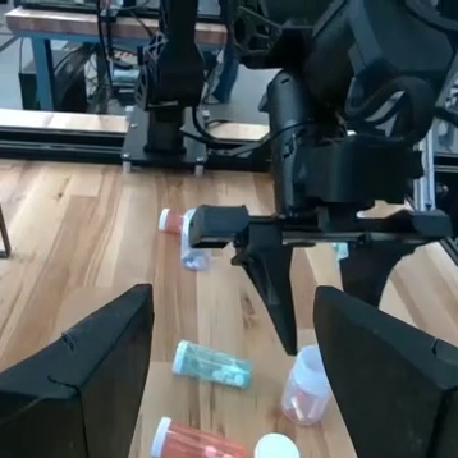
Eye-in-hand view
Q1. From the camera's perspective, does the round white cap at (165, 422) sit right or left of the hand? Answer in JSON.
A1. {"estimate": "left"}

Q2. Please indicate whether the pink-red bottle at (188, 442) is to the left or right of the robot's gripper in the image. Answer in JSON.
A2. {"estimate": "left"}

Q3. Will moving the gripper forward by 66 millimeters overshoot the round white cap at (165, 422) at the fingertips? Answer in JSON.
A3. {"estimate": false}

